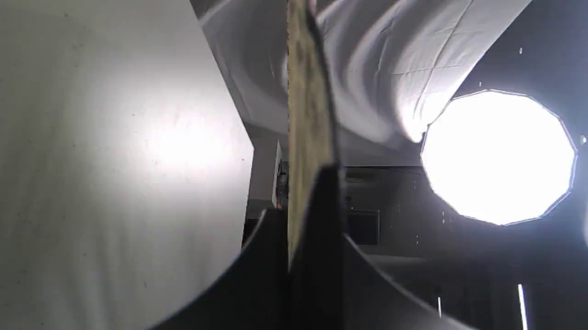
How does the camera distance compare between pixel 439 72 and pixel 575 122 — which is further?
pixel 575 122

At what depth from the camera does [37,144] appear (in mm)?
257

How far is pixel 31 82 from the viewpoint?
24.8 cm

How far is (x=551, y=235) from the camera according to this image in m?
3.78

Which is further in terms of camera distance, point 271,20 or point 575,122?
point 575,122

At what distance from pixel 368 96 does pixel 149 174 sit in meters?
2.22

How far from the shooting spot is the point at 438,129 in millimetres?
3114

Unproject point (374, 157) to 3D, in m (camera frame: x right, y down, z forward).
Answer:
(0.743, 0.150, 3.624)

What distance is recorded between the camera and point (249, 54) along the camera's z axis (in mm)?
1994

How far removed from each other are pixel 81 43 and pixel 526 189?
310.4 cm

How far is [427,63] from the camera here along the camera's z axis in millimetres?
2173

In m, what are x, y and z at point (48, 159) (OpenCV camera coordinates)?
(-0.154, 0.012, 0.267)

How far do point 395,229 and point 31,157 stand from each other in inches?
222.73

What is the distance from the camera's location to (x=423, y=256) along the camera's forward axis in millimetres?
5254

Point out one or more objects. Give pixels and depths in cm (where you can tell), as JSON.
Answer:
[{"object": "fan", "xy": [308, 114]}, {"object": "bright round studio light", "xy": [499, 155], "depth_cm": 285.6}]

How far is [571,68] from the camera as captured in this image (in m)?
3.24

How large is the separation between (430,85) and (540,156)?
40.45 inches

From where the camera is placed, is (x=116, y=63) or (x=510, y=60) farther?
(x=510, y=60)
